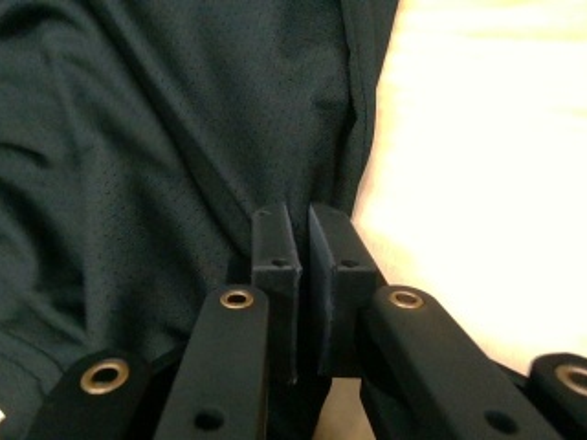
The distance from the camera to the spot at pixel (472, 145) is 5 inches.
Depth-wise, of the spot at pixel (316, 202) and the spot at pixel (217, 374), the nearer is the spot at pixel (217, 374).
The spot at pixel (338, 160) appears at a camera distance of 5 inches.
